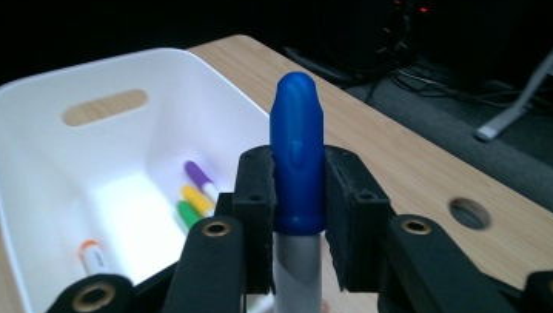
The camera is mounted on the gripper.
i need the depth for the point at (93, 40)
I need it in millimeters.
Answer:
The camera is 1037 mm from the point at (93, 40).
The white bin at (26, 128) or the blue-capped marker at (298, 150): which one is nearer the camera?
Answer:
The blue-capped marker, by the look of it.
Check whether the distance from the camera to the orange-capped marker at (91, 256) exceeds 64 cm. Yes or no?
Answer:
no
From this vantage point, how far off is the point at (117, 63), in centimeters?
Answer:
About 31.2 cm.
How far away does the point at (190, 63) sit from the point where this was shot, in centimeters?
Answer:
Somewhere near 33.5 cm.
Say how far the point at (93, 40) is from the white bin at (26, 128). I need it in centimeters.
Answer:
The distance is about 89.9 cm.
